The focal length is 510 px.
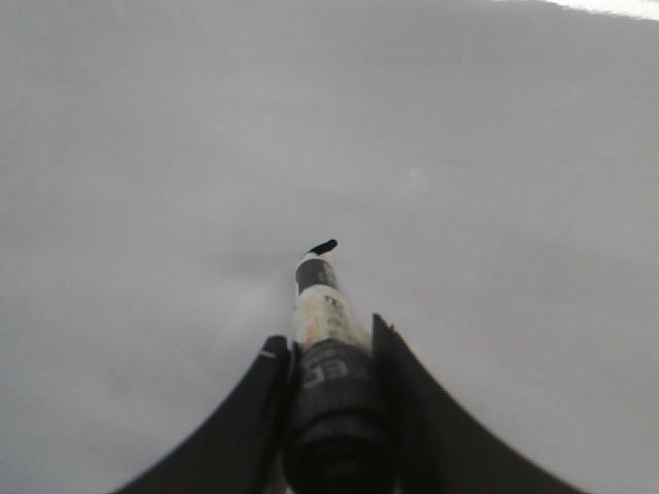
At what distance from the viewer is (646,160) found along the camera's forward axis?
0.159 metres

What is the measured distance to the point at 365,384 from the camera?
89 millimetres

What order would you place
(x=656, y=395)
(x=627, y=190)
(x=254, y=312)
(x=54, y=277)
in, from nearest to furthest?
1. (x=627, y=190)
2. (x=656, y=395)
3. (x=254, y=312)
4. (x=54, y=277)

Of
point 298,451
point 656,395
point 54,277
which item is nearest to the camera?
point 298,451

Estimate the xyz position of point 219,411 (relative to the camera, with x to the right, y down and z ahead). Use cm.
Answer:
(-1.7, 2.8, 8.1)

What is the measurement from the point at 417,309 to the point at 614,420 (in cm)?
8.4

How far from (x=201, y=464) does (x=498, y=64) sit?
145 millimetres

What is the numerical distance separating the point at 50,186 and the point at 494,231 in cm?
19.3

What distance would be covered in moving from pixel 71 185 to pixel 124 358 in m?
0.091

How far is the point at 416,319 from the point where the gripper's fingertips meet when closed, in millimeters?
93

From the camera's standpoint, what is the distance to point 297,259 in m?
0.209

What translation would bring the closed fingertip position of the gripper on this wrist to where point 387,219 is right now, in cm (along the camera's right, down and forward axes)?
(2.0, -3.8, 7.4)

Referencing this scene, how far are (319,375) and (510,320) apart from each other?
0.121 m

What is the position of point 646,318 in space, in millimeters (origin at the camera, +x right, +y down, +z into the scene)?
(110, 29, 177)

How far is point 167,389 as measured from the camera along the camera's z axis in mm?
259

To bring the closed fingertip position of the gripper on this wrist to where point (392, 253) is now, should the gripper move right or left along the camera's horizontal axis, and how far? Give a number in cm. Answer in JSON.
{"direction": "right", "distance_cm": 2.3}

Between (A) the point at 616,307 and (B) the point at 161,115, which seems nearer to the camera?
(A) the point at 616,307

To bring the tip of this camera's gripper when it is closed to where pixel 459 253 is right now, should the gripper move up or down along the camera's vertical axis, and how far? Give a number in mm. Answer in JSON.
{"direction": "up", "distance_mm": 25}

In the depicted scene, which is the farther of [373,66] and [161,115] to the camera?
[161,115]

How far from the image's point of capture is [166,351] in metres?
0.249

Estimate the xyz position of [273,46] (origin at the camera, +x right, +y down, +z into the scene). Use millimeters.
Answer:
(-19, -67, 180)

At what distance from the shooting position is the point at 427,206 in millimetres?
185

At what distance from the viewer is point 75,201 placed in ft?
0.758

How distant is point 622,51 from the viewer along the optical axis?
0.497ft

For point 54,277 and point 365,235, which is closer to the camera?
point 365,235

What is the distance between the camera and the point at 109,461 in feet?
0.975
